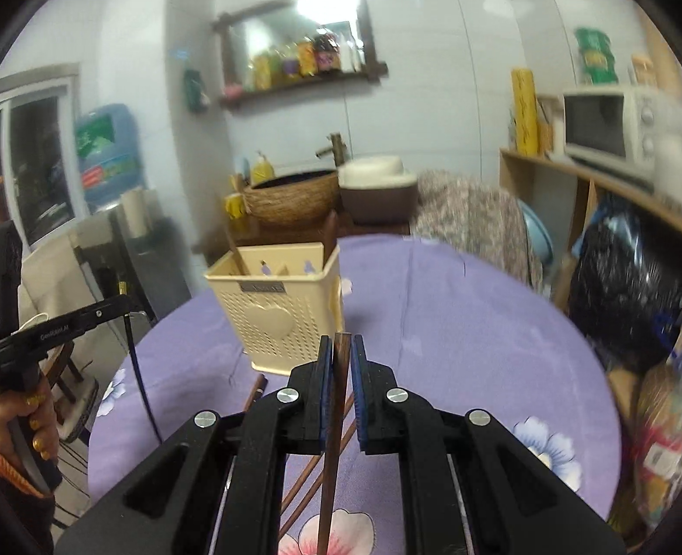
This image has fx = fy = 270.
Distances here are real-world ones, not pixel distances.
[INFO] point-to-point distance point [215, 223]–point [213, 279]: 93.5 centimeters
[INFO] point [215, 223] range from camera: 107.2 centimeters
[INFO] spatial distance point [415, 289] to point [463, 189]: 42.2 centimeters
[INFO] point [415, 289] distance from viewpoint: 45.5 centimeters
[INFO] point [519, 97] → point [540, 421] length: 109.2 centimeters
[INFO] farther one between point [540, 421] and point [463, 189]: Point [463, 189]
